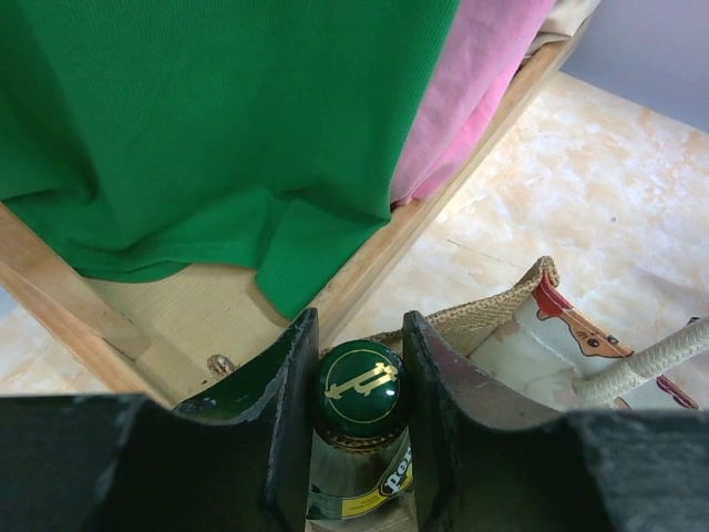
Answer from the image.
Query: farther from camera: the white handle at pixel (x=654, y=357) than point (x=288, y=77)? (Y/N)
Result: N
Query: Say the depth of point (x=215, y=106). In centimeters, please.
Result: 22.4 cm
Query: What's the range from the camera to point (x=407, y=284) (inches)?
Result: 13.2 in
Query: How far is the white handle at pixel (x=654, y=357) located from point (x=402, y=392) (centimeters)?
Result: 9.9 cm
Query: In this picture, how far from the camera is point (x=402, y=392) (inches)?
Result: 4.4 in
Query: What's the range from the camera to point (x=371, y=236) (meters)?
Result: 0.292 m
